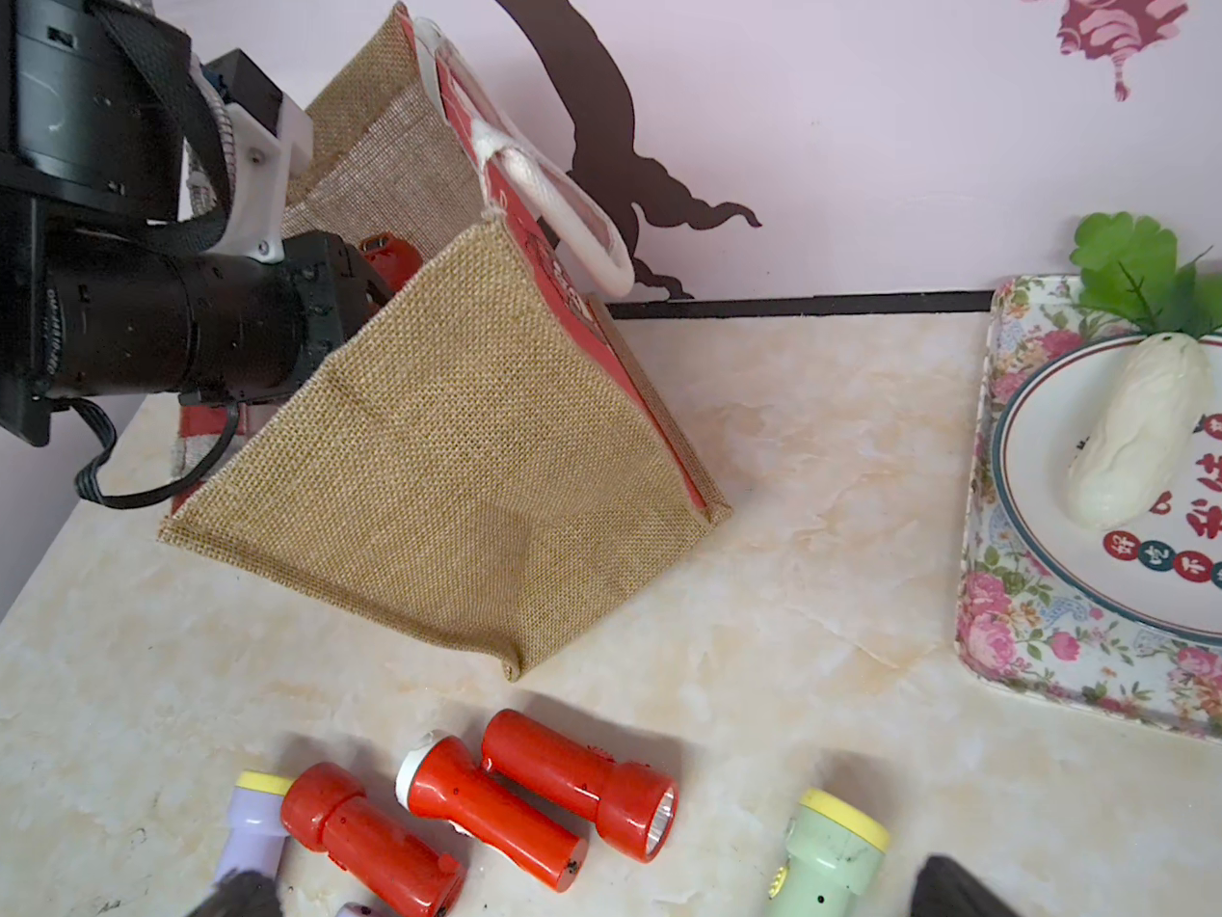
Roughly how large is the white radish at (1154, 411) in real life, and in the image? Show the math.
Actual span ≈ 12.2 cm
Edges: (1093, 528), (1193, 338)
Apparent span = √((1193 − 1093)² + (528 − 338)²) = 215 px
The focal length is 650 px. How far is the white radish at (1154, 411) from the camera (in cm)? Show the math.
Distance = focal length × actual span ÷ apparent span = 650 × 12.2 ÷ 215 = 36.9 cm
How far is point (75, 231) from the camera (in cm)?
23.1
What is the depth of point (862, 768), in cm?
37.4
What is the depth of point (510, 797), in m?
0.386
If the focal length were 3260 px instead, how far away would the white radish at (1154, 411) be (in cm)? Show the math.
Distance = focal length × actual span ÷ apparent span = 3260 × 12.2 ÷ 215 = 185.0 cm
